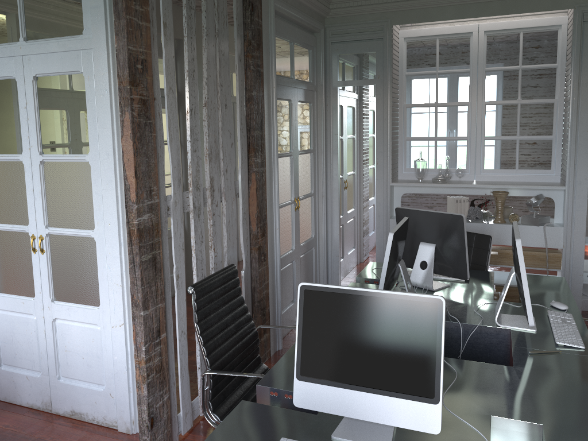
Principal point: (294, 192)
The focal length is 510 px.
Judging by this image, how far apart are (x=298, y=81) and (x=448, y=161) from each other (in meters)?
1.62

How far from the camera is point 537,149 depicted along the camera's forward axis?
15.3 ft

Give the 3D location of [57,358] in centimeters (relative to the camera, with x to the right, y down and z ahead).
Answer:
(-145, 102, 311)

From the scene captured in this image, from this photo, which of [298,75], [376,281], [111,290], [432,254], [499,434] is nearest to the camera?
[499,434]

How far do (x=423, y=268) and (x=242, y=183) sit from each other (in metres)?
1.33

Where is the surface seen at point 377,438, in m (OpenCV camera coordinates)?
(0.27, 0.80, 1.64)

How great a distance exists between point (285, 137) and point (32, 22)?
2003mm

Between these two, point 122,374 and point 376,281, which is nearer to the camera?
point 122,374

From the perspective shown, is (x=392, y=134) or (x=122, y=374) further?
(x=392, y=134)

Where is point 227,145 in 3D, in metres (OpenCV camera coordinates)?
(-0.43, -0.30, 3.27)

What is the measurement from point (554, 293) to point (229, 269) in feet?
6.36

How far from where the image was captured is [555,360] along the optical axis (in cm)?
217

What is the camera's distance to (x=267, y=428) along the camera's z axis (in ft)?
5.64

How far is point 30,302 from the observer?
3.12 metres

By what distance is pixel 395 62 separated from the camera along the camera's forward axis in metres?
4.83

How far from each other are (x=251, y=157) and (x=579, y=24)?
9.43 feet

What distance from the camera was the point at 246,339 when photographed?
105 inches

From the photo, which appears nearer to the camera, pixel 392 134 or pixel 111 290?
pixel 111 290

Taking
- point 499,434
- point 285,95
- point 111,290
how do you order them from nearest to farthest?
point 499,434 → point 111,290 → point 285,95

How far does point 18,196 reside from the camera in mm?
3074

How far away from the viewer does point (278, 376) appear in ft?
6.82

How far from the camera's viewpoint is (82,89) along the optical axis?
9.16ft

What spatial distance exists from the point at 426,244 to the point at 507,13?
237 cm
